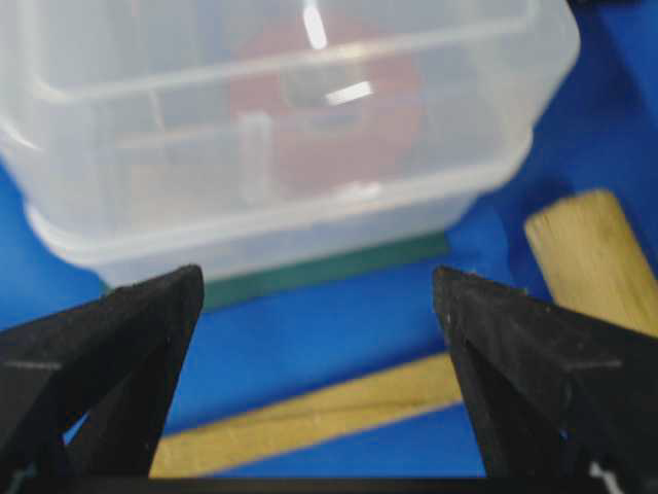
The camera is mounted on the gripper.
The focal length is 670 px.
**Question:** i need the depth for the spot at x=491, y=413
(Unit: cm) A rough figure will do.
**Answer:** 12

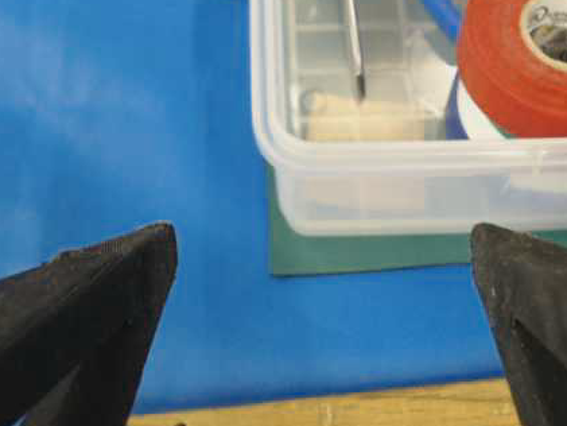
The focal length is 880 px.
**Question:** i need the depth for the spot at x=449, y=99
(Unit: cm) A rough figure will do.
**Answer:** 35

